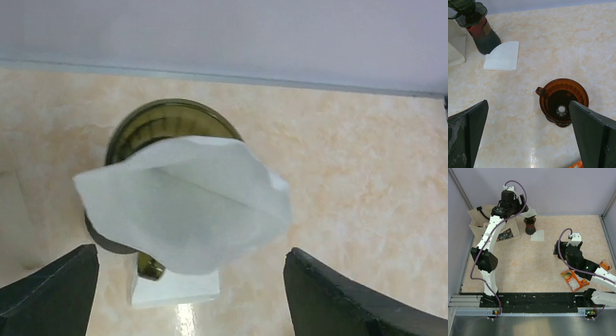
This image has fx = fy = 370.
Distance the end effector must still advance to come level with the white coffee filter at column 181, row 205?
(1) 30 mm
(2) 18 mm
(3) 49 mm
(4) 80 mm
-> 4
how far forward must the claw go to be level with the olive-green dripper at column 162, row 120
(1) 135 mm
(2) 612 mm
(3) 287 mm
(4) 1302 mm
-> 1
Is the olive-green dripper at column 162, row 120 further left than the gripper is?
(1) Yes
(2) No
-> 1
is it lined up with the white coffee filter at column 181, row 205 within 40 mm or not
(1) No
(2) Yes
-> 1
